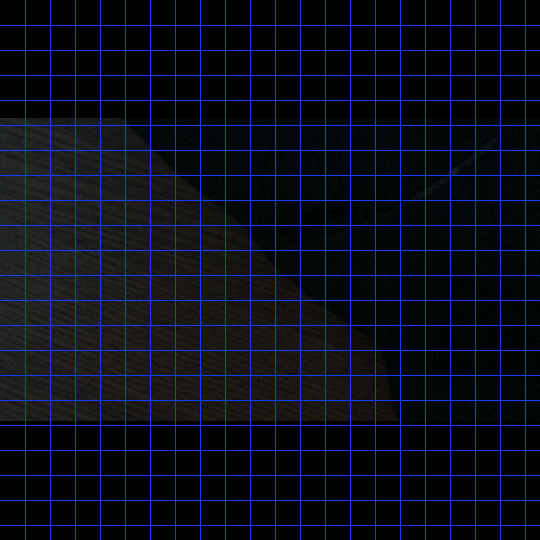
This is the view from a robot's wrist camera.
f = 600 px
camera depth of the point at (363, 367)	22.2 cm
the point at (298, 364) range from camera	22.0 cm
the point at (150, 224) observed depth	21.8 cm
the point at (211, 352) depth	21.7 cm
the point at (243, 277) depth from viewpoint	22.0 cm
